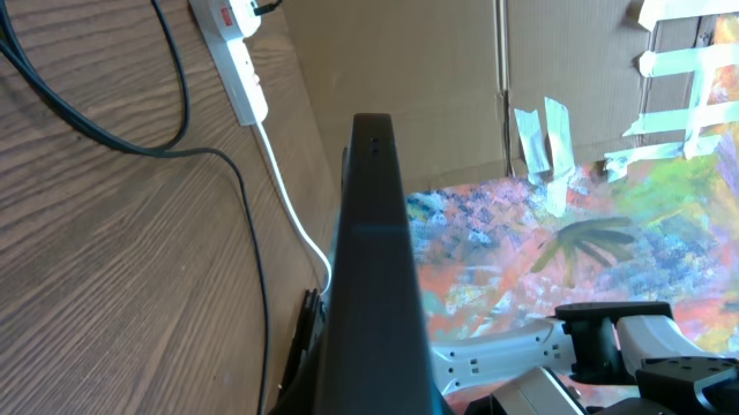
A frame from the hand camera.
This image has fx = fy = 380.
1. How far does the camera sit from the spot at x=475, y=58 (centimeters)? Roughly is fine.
83 centimeters.
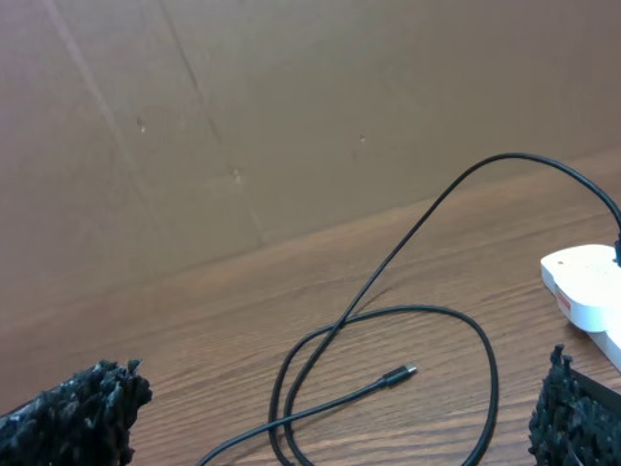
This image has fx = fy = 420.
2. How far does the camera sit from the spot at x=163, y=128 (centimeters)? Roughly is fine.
61 centimeters.
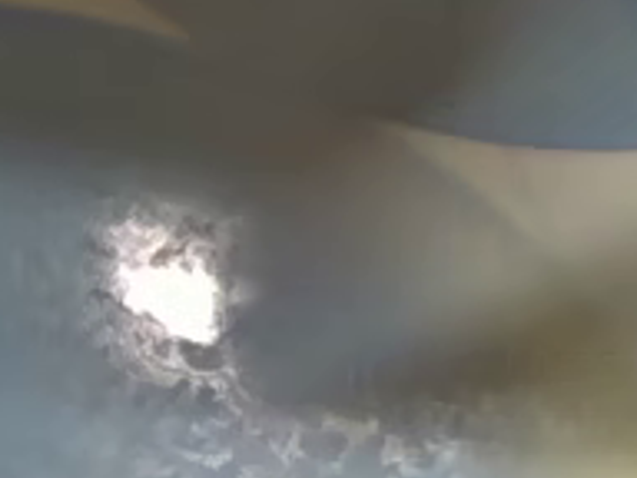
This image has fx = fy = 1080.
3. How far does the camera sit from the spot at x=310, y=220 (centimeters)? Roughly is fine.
6 centimeters.
